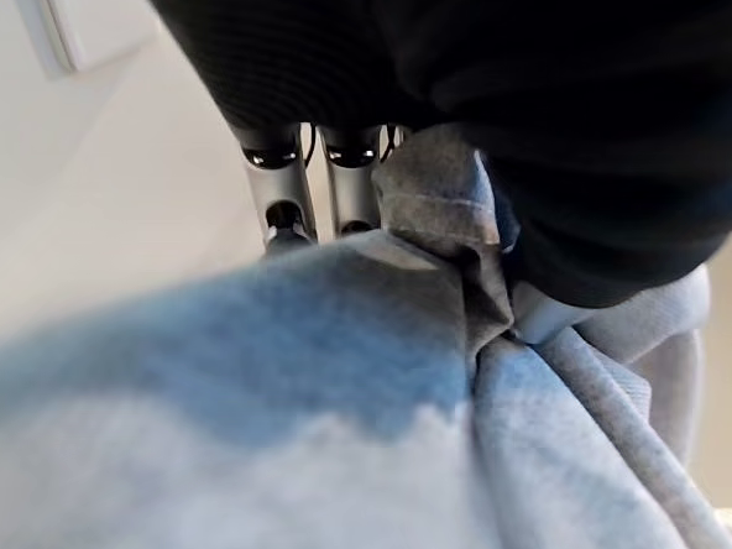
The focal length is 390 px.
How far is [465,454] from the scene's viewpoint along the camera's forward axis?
7.9cm

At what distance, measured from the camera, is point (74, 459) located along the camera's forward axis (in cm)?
7.9

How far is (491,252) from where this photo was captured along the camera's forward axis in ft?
0.299

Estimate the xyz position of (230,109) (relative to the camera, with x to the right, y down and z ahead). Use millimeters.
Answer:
(-30, -37, 91)

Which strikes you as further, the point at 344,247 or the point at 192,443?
the point at 344,247

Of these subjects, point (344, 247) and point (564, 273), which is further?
point (344, 247)

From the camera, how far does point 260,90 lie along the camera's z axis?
0.083 meters

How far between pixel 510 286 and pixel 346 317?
0.041 m

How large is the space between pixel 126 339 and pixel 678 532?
124mm

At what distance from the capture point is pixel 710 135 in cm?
4.8

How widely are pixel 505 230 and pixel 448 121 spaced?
30 mm

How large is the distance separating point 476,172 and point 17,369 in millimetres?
125

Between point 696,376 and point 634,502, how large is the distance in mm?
58

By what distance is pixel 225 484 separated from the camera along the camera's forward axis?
0.247 ft

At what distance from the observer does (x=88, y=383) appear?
89 mm

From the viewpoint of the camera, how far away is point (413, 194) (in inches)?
3.79

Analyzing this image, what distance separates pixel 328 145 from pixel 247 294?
0.053 metres

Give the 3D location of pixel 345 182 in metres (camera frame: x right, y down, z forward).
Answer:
(-0.006, -0.030, 0.127)

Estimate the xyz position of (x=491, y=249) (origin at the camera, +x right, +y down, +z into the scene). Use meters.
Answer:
(0.030, -0.006, 0.091)

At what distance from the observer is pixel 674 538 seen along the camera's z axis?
0.069 meters

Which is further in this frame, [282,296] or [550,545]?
[282,296]
